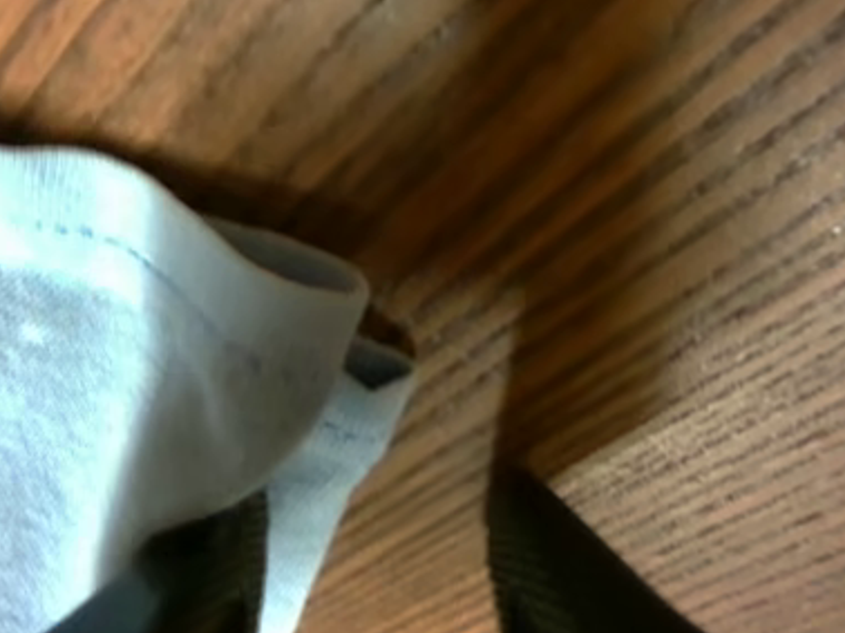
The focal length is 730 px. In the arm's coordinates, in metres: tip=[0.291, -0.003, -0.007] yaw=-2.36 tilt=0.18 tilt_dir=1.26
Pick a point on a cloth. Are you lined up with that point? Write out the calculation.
Cloth: pixel (12, 363)
Where the gripper would land: (379, 480)
Error right in the image: about -0.045 m
Error up in the image: about 0.020 m
Image right, in the arm's axes = (cos(yaw), sin(yaw)) = (cos(-2.36), sin(-2.36)) = (-0.710, -0.704)
Image up, in the arm's axes = (-sin(yaw), cos(yaw)) = (0.704, -0.710)
Move = error right * image right + error up * image up = -0.045 * (-0.710, -0.704) + 0.020 * (0.704, -0.710) = (0.046, 0.017) m
Goal = tip + move = (0.291, -0.003) + (0.046, 0.017) = (0.337, 0.014) m
Distance to move = sqrt(0.046^2 + 0.017^2) = 0.049 m
Lined up (within 0.02 m)? 0.049 >= 0.02, so no
